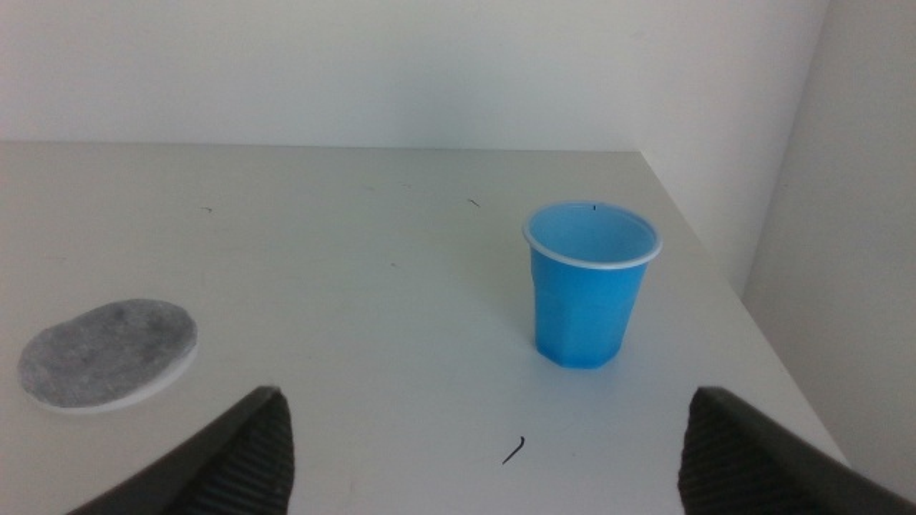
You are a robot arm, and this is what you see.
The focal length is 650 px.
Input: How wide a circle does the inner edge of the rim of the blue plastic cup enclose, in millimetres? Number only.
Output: 62
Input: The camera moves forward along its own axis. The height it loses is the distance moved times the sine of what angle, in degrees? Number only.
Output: 31
